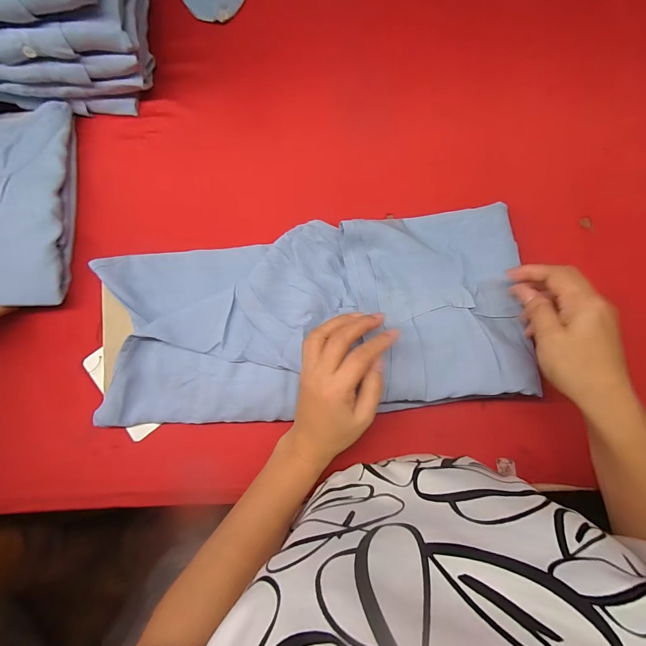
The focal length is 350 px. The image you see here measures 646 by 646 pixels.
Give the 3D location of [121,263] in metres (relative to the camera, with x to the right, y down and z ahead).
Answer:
(-0.242, -0.072, 0.416)

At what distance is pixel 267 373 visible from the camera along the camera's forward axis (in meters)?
0.384

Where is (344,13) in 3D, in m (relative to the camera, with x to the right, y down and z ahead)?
(0.027, -0.392, 0.438)

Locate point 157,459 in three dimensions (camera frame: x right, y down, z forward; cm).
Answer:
(-20.6, 17.0, 43.2)

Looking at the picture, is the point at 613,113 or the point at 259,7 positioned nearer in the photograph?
the point at 613,113

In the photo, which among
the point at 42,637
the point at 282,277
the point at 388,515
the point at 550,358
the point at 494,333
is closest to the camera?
the point at 388,515

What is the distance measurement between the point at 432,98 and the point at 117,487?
62.5 cm

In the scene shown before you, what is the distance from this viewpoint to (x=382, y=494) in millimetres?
276

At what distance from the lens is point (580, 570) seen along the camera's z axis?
173 millimetres

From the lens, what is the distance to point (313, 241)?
386 millimetres

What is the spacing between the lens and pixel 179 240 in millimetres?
464

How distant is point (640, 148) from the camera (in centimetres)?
38.2

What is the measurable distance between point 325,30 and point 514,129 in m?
0.267

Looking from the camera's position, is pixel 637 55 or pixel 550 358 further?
pixel 637 55

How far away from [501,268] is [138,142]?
458 millimetres

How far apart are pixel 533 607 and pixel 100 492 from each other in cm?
45.0

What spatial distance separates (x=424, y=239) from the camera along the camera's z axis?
38.3cm

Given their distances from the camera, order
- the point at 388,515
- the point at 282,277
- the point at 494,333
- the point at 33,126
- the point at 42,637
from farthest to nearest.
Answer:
the point at 42,637, the point at 33,126, the point at 282,277, the point at 494,333, the point at 388,515

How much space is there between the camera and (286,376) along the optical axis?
1.248ft

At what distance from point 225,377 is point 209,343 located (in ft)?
0.141

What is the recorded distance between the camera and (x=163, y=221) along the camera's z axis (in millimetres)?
457

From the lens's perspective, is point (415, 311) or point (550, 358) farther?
point (415, 311)

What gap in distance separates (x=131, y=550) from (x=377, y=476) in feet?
5.182
